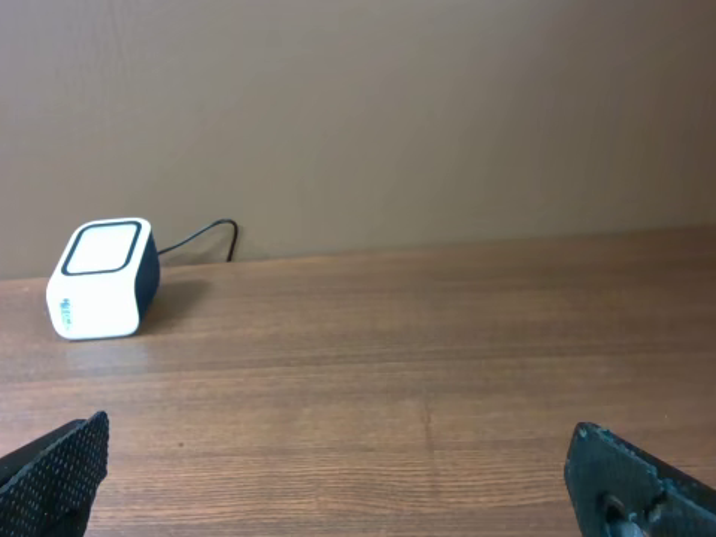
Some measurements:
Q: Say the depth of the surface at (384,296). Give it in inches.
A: About 20.8 in
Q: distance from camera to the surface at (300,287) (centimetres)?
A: About 55.8 cm
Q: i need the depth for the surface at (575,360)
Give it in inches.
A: About 16.2 in
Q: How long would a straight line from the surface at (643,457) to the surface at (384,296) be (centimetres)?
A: About 45.1 cm
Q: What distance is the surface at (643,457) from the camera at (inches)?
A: About 3.1 in
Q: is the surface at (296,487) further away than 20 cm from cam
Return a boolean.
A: True
